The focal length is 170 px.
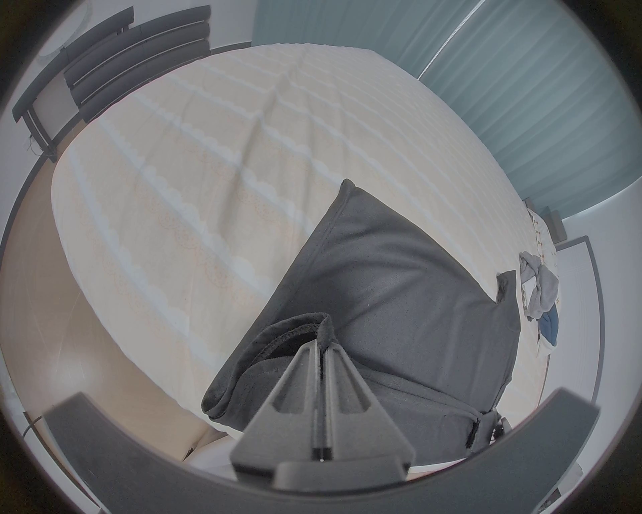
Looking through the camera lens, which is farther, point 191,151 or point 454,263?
point 454,263

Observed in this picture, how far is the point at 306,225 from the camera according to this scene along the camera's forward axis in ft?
0.585

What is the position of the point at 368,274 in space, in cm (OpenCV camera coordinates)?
(5.2, 1.9, 17.9)

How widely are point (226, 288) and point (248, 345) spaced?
53 millimetres

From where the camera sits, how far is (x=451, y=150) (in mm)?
381

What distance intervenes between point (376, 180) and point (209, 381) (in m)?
0.301

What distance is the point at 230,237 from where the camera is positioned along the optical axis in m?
0.150

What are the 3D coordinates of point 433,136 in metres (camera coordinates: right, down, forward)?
(0.310, -0.329, 0.360)

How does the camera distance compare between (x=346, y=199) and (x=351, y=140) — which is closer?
(x=346, y=199)

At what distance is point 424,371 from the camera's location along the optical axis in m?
0.173

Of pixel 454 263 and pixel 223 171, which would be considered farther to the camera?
pixel 454 263

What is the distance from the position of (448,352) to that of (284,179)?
31.4cm

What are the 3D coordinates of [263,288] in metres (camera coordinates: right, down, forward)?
(-0.051, 0.028, 0.151)

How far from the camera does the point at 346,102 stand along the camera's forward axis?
27.3cm

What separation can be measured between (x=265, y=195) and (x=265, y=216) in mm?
25

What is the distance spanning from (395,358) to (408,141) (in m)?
0.387

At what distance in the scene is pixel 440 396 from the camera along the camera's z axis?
16.5 cm

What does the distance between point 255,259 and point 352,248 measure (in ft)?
0.322

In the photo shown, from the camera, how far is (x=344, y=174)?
0.699 ft

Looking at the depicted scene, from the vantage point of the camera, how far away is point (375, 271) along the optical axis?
182 mm

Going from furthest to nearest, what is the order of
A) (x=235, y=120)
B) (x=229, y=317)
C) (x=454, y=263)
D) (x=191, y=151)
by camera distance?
(x=454, y=263)
(x=235, y=120)
(x=191, y=151)
(x=229, y=317)

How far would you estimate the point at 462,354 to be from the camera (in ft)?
0.652

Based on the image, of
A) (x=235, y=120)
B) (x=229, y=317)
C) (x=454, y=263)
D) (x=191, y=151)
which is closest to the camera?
(x=229, y=317)
